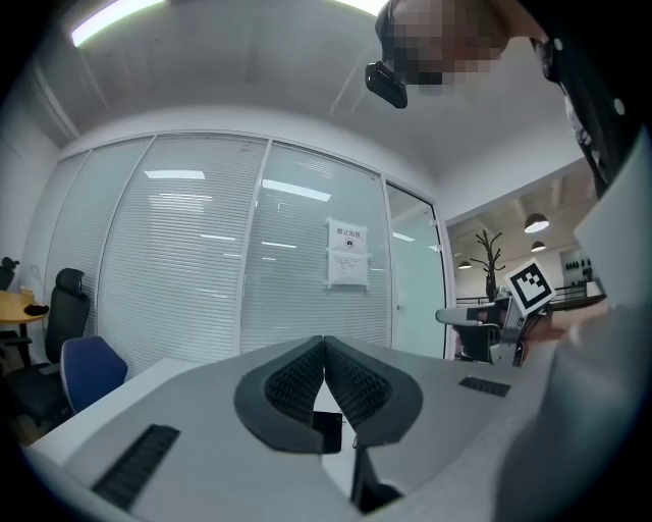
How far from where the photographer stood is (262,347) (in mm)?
778

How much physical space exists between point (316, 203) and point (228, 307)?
86.5cm

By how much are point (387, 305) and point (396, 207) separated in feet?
3.112

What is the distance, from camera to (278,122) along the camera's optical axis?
1045 mm

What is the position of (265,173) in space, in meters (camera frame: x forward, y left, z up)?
(0.943, 0.399, 0.603)

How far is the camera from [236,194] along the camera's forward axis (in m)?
0.856

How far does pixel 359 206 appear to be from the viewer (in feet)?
3.857

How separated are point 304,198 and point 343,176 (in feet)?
1.421

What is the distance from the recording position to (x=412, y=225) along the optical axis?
57.34 inches

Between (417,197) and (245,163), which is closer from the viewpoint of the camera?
(245,163)

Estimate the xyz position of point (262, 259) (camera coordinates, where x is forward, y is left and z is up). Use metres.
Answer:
(0.863, 0.356, 0.008)

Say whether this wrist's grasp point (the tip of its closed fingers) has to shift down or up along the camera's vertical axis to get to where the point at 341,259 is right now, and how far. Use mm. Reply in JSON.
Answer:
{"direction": "up", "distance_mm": 62}

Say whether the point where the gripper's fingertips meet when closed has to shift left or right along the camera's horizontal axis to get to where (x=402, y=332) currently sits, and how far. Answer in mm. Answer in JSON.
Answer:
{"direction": "right", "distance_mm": 708}

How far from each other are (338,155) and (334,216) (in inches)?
23.68

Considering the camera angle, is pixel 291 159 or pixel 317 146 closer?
pixel 291 159

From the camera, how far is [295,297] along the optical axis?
2.948 feet

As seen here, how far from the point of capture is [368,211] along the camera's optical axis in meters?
1.202

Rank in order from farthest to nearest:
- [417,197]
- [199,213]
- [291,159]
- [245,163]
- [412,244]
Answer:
[417,197] > [412,244] > [291,159] > [245,163] > [199,213]

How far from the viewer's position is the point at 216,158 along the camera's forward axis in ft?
2.735

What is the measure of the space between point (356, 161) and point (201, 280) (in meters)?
1.488

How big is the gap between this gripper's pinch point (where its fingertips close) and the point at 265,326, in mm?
841

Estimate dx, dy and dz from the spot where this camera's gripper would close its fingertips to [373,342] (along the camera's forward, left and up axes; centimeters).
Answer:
(92.4, -36.6, -55.3)

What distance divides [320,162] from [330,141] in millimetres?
324

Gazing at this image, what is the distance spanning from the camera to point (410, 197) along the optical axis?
153.5cm

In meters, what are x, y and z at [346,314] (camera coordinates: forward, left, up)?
(0.997, -0.161, -0.364)

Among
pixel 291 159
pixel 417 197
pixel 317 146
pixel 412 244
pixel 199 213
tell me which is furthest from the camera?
pixel 417 197

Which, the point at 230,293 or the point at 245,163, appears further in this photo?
the point at 245,163
